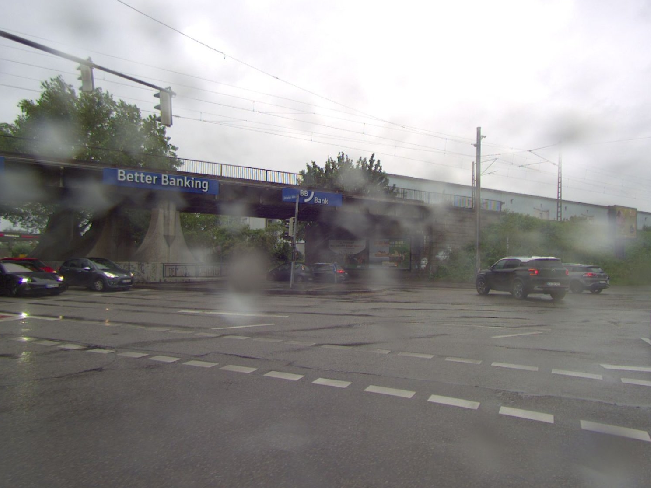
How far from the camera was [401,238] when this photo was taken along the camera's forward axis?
37776mm

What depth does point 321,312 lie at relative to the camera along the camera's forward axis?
461 inches

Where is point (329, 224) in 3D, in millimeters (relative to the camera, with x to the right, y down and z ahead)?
(320, -1700, 40302)

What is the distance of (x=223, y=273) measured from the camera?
24998mm

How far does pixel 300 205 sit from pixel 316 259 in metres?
6.54

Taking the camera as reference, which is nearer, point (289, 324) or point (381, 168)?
point (289, 324)

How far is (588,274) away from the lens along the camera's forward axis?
21816mm

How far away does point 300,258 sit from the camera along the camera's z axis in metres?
46.6

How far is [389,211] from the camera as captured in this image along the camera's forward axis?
36.5m

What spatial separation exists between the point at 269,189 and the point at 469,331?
2322 centimetres

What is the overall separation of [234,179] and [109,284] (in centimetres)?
1123

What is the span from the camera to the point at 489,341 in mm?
7886

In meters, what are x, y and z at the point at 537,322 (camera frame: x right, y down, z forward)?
(5.03, 1.79, 10.56)

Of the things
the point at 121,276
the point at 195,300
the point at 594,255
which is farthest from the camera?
the point at 594,255

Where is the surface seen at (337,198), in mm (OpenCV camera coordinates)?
(888, -3248, 32115)

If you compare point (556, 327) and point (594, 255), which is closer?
point (556, 327)

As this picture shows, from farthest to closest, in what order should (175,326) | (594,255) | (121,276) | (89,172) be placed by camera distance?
(594,255)
(89,172)
(121,276)
(175,326)

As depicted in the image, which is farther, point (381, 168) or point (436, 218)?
point (381, 168)

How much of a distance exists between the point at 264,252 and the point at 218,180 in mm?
19945

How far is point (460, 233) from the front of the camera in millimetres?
39775

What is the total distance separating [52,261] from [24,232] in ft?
217

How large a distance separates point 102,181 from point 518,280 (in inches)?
845

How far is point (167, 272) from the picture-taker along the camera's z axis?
22.2 meters
